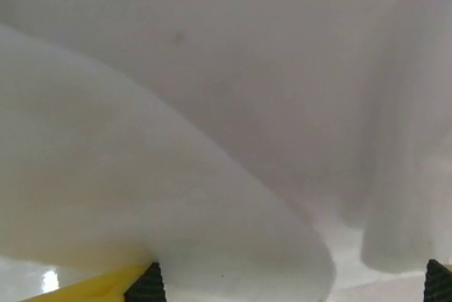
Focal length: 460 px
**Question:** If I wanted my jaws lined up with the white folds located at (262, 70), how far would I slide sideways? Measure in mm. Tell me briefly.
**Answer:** 7 millimeters left, roughly.

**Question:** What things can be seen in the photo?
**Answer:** There is soft-looking whitish material, with a yellow piece and black ridged gripper tips at the bottom edge.

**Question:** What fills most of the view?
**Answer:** pale, whitish material

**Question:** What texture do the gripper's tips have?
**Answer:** They have a ridged texture.

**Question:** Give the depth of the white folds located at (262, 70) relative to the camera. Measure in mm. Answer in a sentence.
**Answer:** It's about 105 millimeters away.

